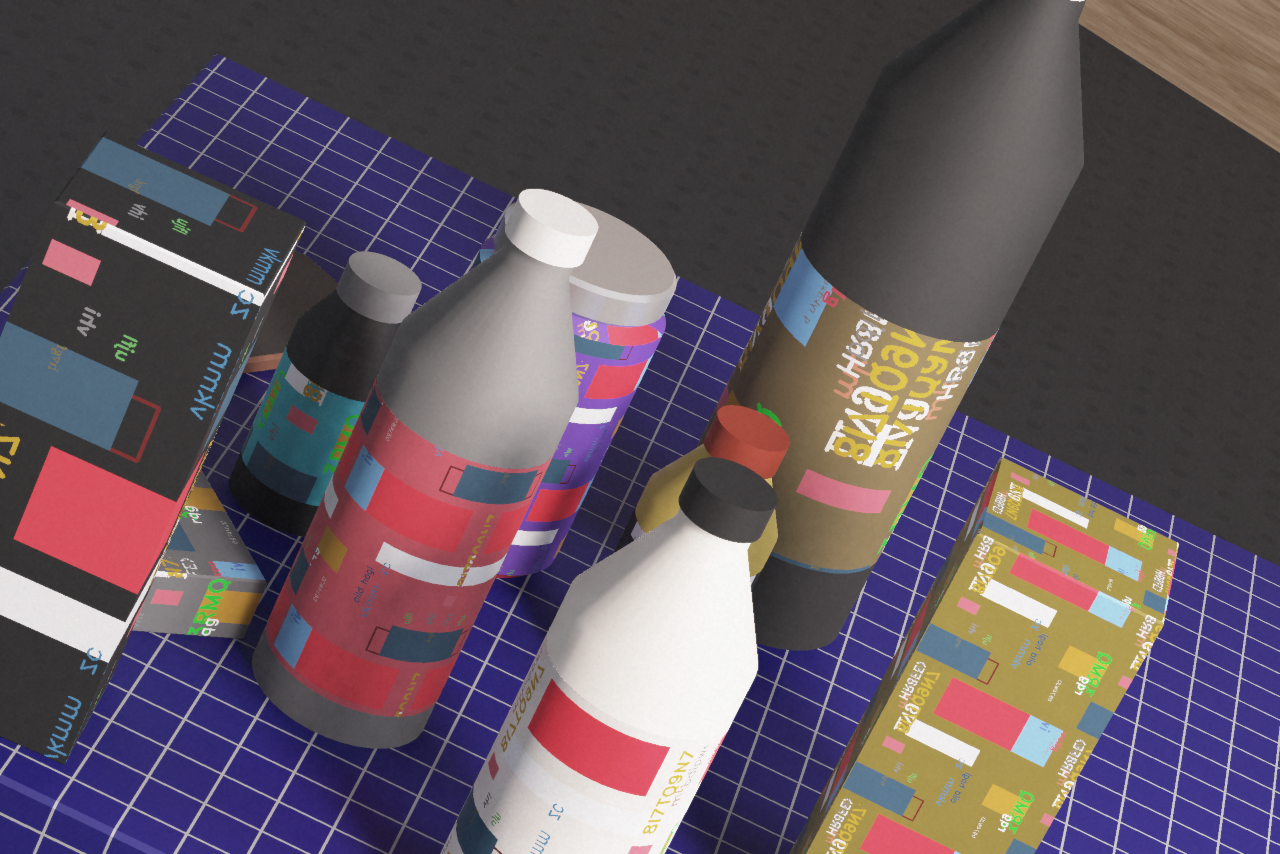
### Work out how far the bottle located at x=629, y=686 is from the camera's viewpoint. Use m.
1.35 m

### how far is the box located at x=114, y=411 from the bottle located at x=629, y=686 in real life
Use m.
0.19 m

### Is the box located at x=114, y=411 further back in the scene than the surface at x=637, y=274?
No

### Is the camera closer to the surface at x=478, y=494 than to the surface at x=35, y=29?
Yes

